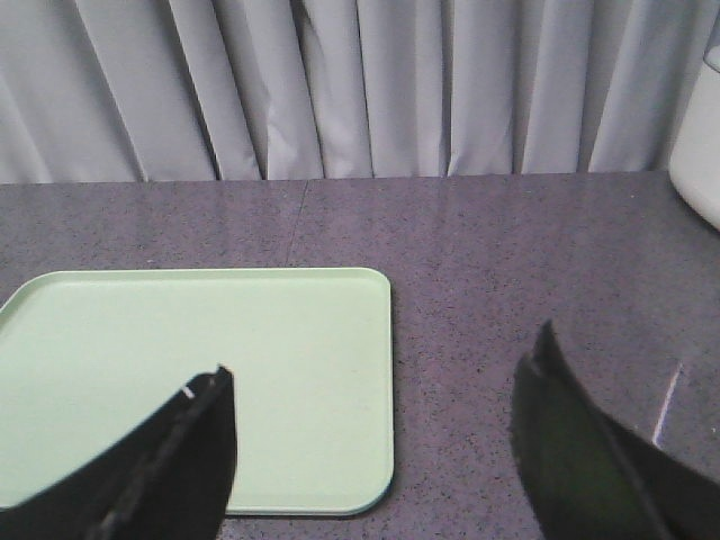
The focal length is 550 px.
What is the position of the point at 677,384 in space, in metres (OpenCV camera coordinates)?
(0.256, 0.101, 0.444)

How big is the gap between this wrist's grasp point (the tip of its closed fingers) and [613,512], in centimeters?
5.4

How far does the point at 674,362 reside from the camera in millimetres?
464

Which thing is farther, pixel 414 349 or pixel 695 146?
pixel 695 146

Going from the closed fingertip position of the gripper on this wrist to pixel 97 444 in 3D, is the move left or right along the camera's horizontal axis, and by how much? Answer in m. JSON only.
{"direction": "left", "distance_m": 0.194}

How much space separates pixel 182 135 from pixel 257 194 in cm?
12.6

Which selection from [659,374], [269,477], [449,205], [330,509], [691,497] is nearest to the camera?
[691,497]

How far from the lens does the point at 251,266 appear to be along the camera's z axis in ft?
1.990

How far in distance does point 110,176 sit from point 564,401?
0.814 m

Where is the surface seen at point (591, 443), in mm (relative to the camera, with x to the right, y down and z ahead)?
(34, 27, 81)

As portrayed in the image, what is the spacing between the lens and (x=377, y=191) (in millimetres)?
739

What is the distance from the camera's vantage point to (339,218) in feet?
2.248

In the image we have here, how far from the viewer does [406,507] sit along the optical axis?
37.0 cm

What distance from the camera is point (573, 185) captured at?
0.727 meters

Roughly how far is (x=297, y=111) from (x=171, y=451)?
0.681m

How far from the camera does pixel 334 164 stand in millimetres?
775

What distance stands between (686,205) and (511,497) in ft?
1.552

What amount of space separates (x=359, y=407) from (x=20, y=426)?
0.854ft

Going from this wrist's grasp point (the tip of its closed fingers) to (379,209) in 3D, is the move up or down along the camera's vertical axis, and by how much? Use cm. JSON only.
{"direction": "up", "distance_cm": 9.2}

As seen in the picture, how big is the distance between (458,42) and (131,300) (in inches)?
18.48

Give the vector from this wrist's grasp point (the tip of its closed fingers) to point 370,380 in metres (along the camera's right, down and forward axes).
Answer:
(0.009, 0.070, 0.340)

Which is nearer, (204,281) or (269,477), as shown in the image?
(269,477)

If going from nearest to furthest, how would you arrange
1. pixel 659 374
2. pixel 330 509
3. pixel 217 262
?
pixel 330 509, pixel 659 374, pixel 217 262

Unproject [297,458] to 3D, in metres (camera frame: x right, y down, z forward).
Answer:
(-0.042, 0.145, 0.400)

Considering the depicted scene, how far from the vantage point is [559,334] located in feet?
1.633

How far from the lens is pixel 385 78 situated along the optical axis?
69.6 centimetres

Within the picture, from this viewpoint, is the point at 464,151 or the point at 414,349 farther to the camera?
the point at 464,151
